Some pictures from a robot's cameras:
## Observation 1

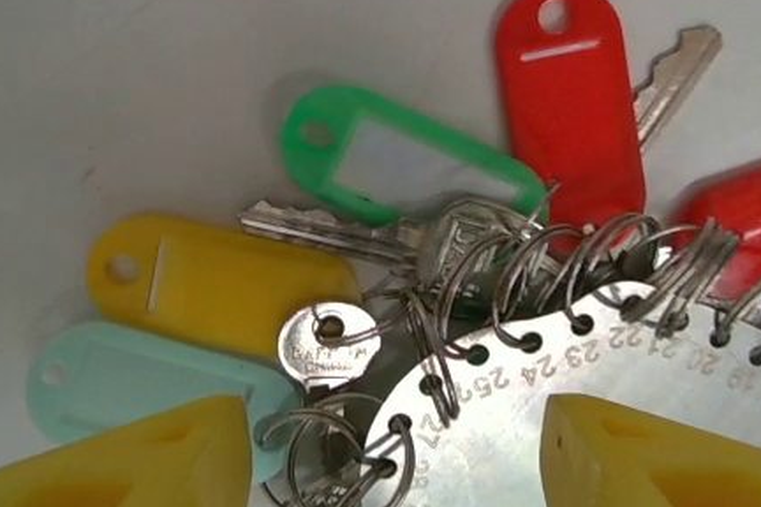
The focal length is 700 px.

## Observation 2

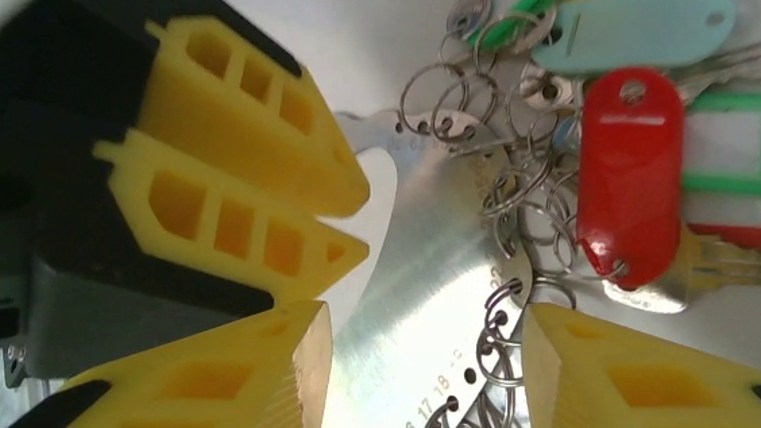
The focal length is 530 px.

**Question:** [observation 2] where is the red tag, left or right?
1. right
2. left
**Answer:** 1

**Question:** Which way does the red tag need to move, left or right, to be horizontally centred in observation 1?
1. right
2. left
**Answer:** 2

